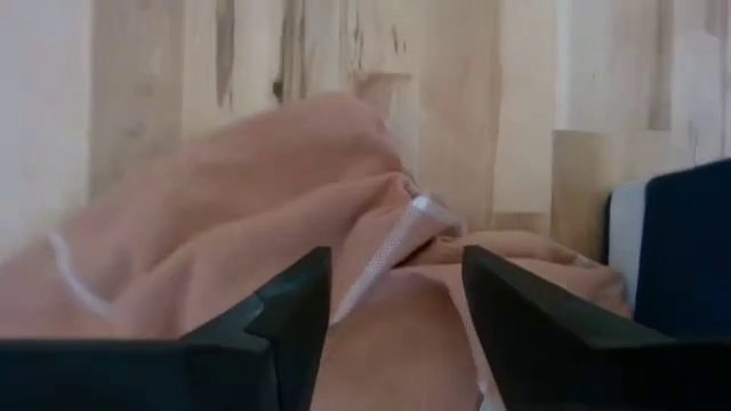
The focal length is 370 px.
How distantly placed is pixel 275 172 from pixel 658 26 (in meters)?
0.27

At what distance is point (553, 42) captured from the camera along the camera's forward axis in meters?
0.23

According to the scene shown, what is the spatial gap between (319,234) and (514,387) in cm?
12.0

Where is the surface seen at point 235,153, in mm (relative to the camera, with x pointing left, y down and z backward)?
(67, -27, -192)

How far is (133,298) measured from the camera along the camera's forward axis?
176mm

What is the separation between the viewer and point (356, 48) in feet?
0.68

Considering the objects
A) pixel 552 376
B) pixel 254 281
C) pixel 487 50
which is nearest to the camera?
pixel 552 376

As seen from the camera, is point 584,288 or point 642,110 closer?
point 584,288

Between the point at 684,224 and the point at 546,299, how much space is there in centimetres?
16.4

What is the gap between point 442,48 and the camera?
217 millimetres

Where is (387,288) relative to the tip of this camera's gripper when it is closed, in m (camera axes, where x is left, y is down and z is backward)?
(0.000, 0.022, -0.071)

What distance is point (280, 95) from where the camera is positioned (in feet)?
0.66

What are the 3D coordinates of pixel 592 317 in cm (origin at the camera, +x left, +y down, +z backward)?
(-4.0, 2.0, -6.5)

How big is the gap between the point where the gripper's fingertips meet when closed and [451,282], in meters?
0.07

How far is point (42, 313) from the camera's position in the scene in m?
0.18

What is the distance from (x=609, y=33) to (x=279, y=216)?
0.24 metres

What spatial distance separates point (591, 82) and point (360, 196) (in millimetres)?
174

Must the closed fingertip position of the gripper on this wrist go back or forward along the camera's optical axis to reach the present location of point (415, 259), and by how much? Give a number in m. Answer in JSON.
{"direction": "forward", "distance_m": 0.072}

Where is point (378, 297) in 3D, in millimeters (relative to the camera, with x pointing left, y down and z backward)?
(-6, 45, -181)

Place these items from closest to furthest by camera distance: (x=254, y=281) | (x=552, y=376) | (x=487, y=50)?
(x=552, y=376), (x=254, y=281), (x=487, y=50)

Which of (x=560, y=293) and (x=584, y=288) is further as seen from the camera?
(x=584, y=288)

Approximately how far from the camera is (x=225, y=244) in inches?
6.98

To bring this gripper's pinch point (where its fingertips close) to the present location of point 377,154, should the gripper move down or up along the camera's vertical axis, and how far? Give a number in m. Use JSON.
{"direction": "up", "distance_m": 0.046}

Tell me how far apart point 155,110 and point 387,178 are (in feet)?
0.41

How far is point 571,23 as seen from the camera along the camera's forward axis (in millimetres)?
233

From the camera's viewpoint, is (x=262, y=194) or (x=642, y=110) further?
(x=642, y=110)

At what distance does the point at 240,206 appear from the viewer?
191 millimetres
